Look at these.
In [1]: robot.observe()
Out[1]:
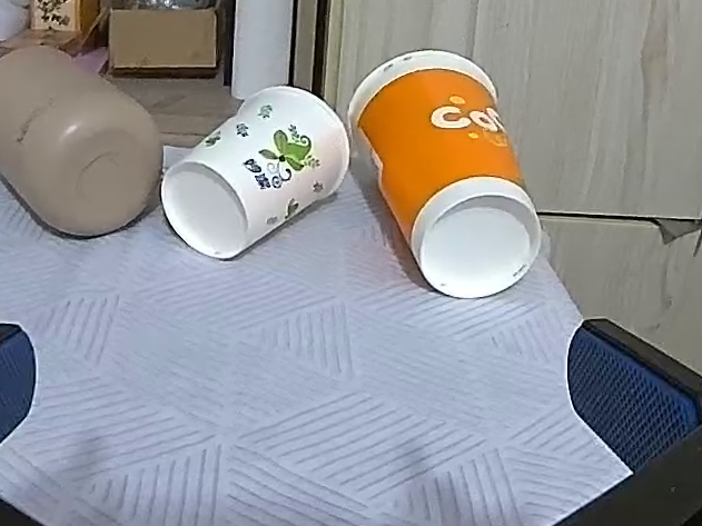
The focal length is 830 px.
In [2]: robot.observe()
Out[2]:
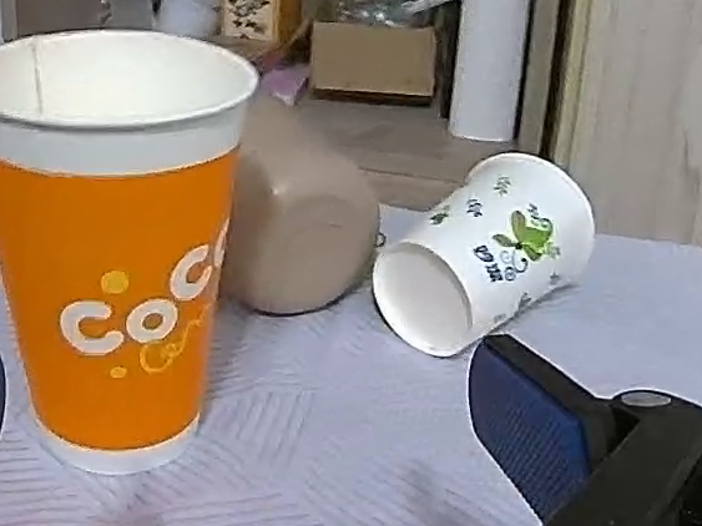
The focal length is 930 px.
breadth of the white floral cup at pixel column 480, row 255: 6 cm
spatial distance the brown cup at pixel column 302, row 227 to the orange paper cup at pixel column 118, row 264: 12 cm
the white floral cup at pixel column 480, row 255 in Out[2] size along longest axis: 10 cm
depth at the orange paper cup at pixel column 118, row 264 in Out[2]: 26 cm
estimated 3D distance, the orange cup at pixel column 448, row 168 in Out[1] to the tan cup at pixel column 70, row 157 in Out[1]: 17 cm
